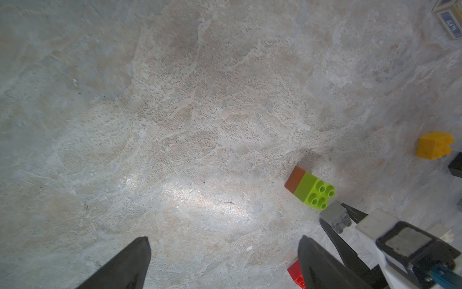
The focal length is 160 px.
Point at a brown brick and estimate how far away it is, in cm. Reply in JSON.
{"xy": [295, 178], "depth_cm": 20.4}
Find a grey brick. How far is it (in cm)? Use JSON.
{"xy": [335, 217], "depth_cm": 23.0}
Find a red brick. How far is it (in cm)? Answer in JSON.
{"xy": [296, 275], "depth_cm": 25.8}
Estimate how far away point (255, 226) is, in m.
0.224
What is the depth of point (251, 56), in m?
0.159
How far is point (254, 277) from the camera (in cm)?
25.4
